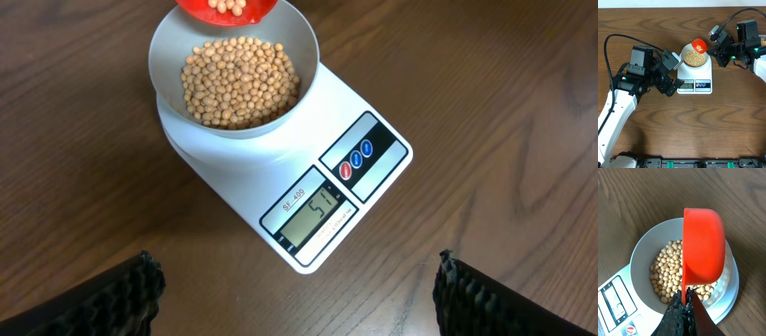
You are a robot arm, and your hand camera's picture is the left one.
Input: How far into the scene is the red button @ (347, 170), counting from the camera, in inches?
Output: 10.5 inches
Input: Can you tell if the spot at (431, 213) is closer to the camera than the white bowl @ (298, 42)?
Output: Nope
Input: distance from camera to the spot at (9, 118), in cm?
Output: 27.4 centimetres
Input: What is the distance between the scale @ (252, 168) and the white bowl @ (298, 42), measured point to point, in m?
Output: 0.108 metres
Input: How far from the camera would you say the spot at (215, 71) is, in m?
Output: 0.246 metres
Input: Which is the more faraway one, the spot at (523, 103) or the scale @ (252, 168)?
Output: The spot at (523, 103)
